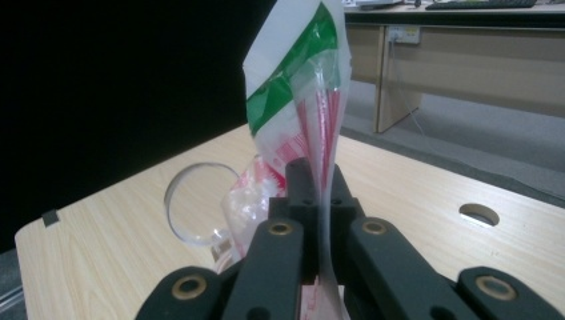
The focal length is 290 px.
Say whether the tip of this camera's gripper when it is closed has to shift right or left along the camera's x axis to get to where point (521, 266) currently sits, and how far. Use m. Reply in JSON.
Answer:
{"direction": "right", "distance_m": 0.276}

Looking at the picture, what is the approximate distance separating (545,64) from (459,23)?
0.49 m

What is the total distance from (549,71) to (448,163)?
0.58 m

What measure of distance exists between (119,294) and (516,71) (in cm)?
168.2

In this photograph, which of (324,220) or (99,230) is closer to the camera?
(324,220)

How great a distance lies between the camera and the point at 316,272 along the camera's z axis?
81 millimetres

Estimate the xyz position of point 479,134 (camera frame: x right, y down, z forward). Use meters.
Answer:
(1.235, -0.162, 1.802)

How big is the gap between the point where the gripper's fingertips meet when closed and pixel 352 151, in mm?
504

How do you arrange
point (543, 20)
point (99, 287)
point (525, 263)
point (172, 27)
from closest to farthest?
point (525, 263) < point (99, 287) < point (172, 27) < point (543, 20)

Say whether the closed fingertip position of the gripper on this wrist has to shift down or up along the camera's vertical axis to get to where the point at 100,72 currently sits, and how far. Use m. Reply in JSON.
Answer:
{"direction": "up", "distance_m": 0.223}

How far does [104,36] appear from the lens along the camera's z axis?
0.70 m

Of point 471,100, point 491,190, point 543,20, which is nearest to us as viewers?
point 491,190

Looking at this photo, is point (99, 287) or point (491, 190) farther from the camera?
point (491, 190)

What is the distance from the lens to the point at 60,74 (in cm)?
65.9

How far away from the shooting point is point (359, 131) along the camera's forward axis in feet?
6.50

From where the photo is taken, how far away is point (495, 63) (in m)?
1.35

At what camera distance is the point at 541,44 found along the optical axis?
47.56 inches

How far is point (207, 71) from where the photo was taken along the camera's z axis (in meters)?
0.91

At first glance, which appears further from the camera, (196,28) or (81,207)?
(196,28)

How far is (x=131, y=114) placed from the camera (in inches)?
30.81

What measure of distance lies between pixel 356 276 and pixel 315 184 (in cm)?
3.1

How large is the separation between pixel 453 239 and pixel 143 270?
0.42 meters

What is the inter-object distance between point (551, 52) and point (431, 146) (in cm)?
68.6

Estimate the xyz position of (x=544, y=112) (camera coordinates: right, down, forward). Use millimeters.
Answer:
(1194, -215, 1309)

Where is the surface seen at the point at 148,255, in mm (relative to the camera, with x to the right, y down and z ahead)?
(-191, 137, 414)

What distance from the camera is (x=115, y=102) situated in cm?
74.9

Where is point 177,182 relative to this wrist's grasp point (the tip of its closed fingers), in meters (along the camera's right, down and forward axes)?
(-0.102, 0.013, 0.146)
